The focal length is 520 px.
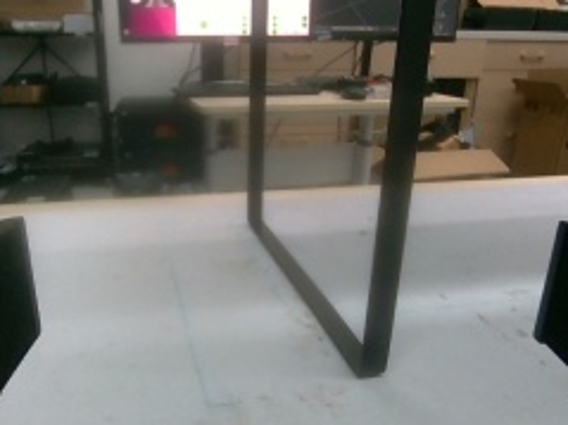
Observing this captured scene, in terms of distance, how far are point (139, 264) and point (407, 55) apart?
20.5 cm

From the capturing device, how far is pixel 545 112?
2.666 m

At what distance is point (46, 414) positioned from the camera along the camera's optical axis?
0.183 metres

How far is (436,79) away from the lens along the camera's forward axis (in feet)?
9.061

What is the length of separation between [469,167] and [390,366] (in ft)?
6.926

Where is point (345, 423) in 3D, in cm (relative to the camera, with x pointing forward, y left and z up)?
(19.2, -2.2, -7.8)

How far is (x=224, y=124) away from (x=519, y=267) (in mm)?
1417

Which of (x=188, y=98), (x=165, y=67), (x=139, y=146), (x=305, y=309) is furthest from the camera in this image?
(x=165, y=67)

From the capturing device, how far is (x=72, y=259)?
1.022 feet

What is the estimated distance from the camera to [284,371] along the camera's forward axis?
0.719 feet

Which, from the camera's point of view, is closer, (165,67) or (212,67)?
(212,67)

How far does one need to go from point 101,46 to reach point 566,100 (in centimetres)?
238.4

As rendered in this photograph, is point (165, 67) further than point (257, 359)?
Yes

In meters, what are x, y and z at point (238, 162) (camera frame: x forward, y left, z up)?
(1.718, 0.155, 0.166)

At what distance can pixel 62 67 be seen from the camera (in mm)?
2918

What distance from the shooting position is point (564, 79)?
2781 mm

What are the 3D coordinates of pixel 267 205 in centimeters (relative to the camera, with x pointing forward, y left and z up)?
(43.2, 1.5, 0.6)

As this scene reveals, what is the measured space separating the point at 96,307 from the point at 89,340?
31 millimetres

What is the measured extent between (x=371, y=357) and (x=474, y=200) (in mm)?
296

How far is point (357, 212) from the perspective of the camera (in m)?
0.430

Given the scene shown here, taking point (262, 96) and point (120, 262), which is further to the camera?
point (262, 96)

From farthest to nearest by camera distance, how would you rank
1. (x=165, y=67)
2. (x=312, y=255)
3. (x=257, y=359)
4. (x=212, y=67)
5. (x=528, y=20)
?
1. (x=165, y=67)
2. (x=528, y=20)
3. (x=212, y=67)
4. (x=312, y=255)
5. (x=257, y=359)

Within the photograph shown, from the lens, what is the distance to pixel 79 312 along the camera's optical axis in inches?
9.96
